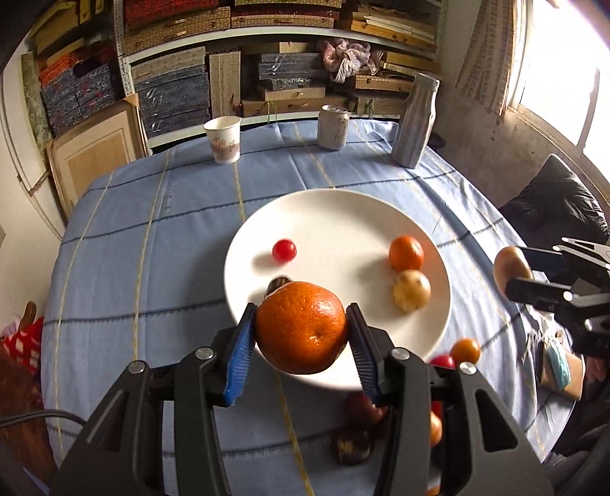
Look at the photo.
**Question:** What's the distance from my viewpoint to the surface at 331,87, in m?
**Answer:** 1.134 m.

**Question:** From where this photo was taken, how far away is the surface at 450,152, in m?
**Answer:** 1.371 m.

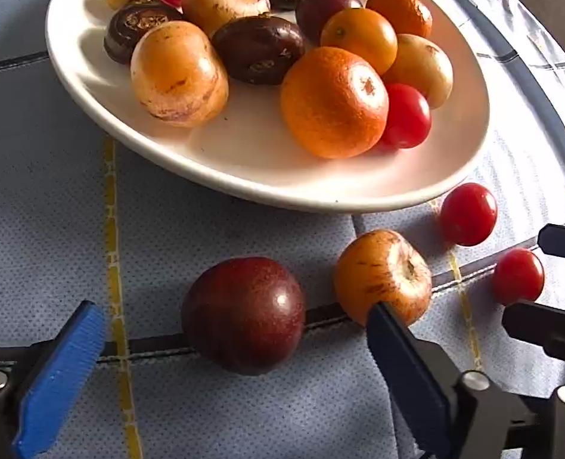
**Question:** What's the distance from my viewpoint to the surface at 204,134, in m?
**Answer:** 0.151 m.

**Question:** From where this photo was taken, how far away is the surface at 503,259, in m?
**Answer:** 0.165 m.

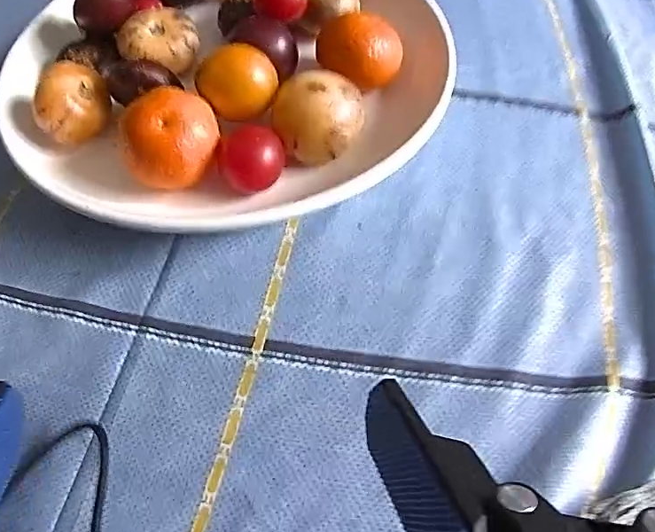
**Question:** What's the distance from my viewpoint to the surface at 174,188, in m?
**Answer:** 0.252 m.

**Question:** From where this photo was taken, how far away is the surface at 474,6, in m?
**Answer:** 0.349 m.

